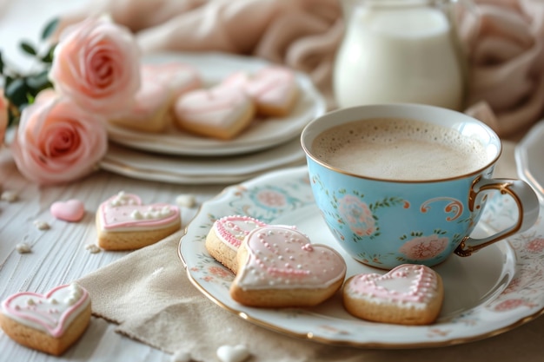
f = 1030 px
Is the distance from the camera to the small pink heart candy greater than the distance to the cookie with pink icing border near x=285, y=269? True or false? true
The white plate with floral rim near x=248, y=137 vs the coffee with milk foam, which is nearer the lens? coffee with milk foam
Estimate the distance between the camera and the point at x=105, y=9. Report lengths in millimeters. 811
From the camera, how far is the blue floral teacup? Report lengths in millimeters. 489
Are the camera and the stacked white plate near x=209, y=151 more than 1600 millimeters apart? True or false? false
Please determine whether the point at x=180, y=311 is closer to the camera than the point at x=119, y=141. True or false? true
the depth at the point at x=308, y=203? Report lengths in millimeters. 582
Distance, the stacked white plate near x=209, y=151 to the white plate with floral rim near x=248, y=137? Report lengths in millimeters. 35
